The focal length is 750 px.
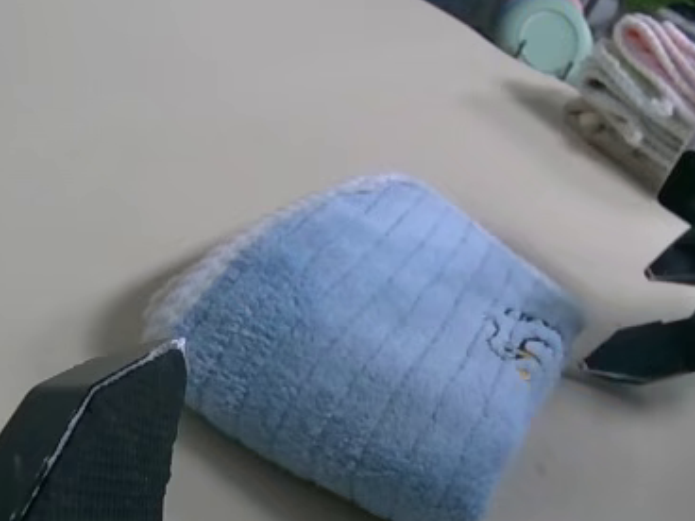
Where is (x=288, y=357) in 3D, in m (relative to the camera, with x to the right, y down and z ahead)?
(-0.018, 0.029, 0.221)

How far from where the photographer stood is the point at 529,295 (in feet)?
0.98

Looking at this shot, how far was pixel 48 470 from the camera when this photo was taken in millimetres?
66

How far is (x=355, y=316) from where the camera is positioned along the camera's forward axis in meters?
0.24

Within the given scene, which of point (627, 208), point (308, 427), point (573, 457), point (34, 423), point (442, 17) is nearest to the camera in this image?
point (34, 423)

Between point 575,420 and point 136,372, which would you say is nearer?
point 136,372

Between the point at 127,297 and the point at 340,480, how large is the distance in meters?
0.10

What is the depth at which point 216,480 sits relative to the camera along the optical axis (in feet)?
0.67

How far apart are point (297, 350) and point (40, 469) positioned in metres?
0.16

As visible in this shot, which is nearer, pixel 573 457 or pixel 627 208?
pixel 573 457

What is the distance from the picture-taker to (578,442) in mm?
294

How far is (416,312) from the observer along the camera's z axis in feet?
0.84

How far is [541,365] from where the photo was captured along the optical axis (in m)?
0.26

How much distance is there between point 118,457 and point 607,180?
0.58 metres

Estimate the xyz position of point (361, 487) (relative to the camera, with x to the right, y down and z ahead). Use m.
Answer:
(0.004, 0.063, 0.204)

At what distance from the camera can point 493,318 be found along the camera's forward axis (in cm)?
27.3

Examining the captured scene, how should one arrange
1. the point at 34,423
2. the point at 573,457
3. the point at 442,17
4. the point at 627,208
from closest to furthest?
the point at 34,423 → the point at 573,457 → the point at 627,208 → the point at 442,17

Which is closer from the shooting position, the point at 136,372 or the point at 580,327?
the point at 136,372

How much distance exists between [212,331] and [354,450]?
2.14 inches

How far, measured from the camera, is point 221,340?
220 millimetres

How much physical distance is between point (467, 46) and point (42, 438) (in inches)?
29.50

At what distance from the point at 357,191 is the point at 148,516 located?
221mm

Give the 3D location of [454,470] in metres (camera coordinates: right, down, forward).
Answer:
(0.030, 0.060, 0.210)
